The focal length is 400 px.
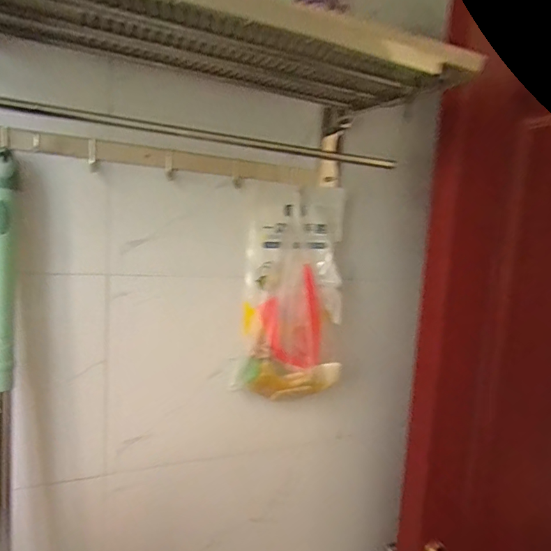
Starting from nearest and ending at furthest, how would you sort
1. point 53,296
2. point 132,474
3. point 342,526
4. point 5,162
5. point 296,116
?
point 5,162 < point 53,296 < point 132,474 < point 296,116 < point 342,526

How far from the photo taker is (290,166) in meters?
0.675

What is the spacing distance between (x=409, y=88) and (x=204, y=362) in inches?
18.70

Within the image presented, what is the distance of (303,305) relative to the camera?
64.7 cm

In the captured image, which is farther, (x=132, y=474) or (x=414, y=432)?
(x=414, y=432)

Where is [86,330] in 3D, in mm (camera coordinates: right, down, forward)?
(-268, 78, 535)

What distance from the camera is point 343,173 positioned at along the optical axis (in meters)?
0.727

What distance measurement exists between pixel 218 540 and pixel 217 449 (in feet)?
0.527

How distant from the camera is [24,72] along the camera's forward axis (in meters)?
0.506

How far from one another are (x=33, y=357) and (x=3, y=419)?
89mm

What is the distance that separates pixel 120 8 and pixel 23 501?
0.614 metres

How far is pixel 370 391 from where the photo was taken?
30.08 inches

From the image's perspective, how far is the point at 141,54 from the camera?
490 millimetres

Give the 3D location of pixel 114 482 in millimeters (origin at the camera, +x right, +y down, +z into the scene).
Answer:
(-243, 312, 564)

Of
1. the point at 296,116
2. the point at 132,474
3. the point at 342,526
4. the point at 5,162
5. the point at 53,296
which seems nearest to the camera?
the point at 5,162

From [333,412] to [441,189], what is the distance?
0.413 m

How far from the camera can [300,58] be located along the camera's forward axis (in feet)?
1.647

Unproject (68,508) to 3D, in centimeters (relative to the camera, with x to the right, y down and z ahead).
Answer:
(-30.0, 34.0, 53.6)

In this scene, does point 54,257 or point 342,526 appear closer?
point 54,257

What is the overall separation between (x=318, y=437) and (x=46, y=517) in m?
0.453

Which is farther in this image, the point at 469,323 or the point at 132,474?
the point at 469,323

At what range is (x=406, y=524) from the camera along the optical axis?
702mm

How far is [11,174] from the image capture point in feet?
1.463
